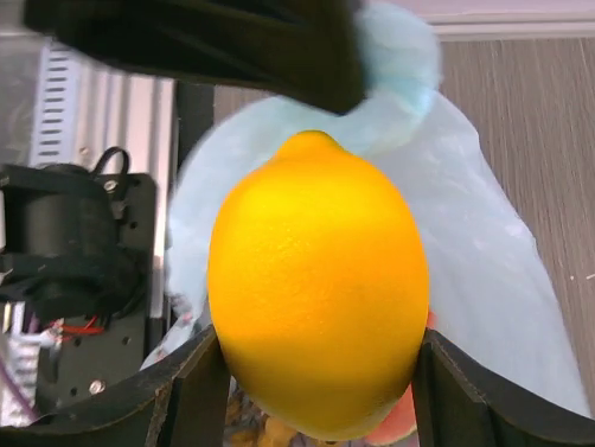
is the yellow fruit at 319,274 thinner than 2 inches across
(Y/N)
N
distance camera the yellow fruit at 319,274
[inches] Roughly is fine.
~4 inches
